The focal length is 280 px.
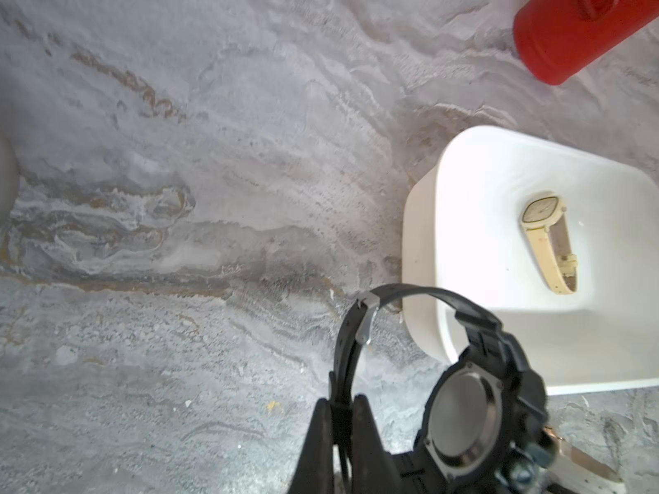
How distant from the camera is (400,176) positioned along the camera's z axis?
0.233m

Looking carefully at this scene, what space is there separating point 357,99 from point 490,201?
14.4 centimetres

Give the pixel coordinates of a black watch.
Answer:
[466, 411]

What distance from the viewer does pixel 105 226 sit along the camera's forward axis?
176 millimetres

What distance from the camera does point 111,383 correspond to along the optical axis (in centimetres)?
16.6

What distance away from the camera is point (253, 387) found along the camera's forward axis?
0.184 metres

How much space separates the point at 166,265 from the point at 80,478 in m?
0.114

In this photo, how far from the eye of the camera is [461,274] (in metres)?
0.231

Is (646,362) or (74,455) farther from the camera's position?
(646,362)

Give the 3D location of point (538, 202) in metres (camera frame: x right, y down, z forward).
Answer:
(0.197, -0.039, 0.248)

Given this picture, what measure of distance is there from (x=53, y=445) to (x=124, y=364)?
4.7 centimetres

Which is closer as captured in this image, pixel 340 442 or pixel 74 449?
pixel 340 442

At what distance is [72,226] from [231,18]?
6.80 inches

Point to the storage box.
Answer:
(420, 239)

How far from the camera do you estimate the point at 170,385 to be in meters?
0.173

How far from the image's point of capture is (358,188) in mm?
222

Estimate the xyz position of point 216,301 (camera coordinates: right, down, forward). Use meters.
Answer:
(-0.073, 0.033, 0.185)

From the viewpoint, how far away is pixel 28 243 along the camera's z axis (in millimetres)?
166
